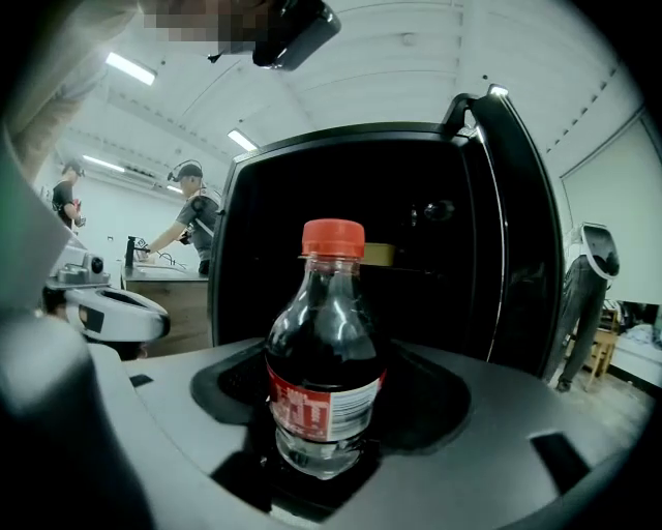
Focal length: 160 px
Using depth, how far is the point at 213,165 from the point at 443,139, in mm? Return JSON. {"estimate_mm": 4311}
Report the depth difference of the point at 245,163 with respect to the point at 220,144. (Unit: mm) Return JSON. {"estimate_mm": -1868}
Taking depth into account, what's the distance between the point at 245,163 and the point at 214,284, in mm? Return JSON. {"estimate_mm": 207}
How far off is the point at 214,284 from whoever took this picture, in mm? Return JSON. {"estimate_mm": 213}
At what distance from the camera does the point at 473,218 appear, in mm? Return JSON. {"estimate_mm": 124}
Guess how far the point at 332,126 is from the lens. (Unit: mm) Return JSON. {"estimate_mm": 1840}
